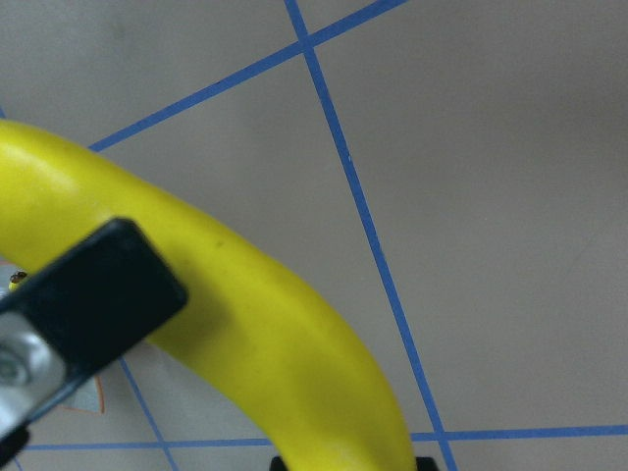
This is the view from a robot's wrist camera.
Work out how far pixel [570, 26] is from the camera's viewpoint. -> 12.2 inches
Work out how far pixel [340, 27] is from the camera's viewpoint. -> 14.5 inches
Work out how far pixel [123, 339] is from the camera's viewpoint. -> 3.4 inches
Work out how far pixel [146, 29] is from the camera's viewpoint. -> 17.1 inches
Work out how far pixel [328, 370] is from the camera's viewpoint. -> 4.0 inches
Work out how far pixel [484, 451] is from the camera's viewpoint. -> 17.6 inches
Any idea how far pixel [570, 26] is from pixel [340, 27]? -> 6.6 inches
